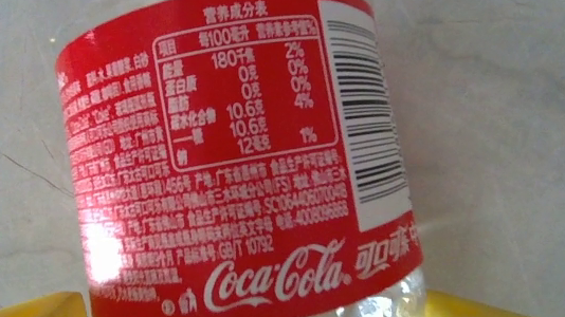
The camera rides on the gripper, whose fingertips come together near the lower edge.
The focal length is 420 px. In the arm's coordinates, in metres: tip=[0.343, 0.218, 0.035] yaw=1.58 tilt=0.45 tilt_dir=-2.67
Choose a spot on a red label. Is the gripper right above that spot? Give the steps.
Red label: pixel (229, 155)
Going straight down, the gripper lands at: (240, 313)
Gap right in the image ≈ 0.004 m
Gap up in the image ≈ 0.036 m
Image right, in the arm's axes = (cos(yaw), sin(yaw)) = (cos(1.58), sin(1.58)) = (-0.009, 1.000)
Image up, in the arm's axes = (-sin(yaw), cos(yaw)) = (-1.000, -0.009)
Move = gap right × image right + gap up × image up = 0.004 × (-0.009, 1.000) + 0.036 × (-1.000, -0.009) = (-0.036, 0.004) m
Goal = tip + move = (0.343, 0.218) + (-0.036, 0.004) = (0.307, 0.222) m
Distance to move = √((-0.036)² + 0.004²) = 0.036 m
Lined up (within 0.02 m)? 0.036 ≥ 0.02, so no
